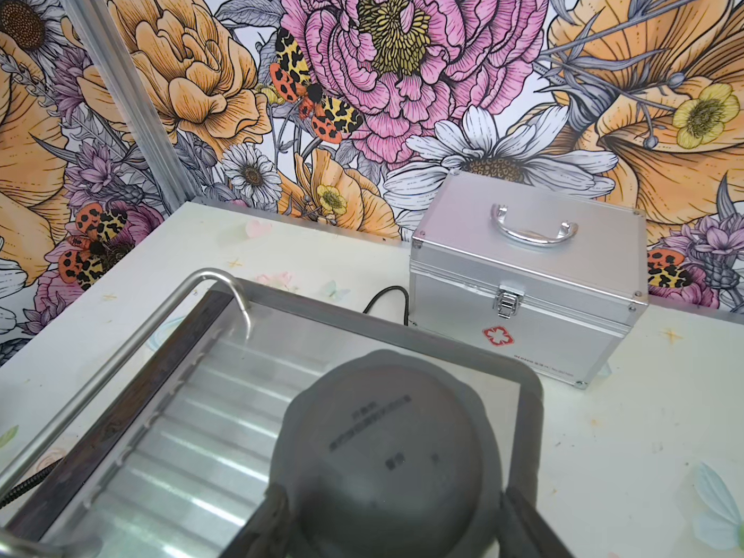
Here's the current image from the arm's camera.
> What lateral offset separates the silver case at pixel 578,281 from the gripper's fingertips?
19.4cm right
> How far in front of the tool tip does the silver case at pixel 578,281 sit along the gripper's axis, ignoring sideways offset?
~28.7cm
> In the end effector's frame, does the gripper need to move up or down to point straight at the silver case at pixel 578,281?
down
